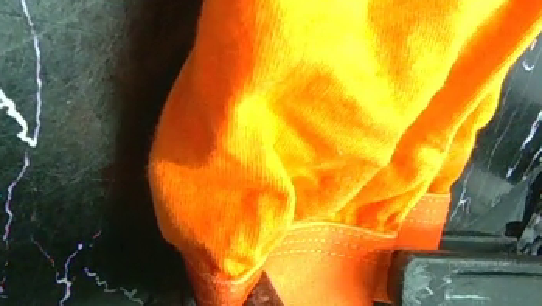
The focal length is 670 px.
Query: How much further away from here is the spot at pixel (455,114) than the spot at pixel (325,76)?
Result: 2.6 centimetres
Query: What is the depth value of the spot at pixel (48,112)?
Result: 9.6 centimetres
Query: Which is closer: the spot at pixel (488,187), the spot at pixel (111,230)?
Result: The spot at pixel (111,230)
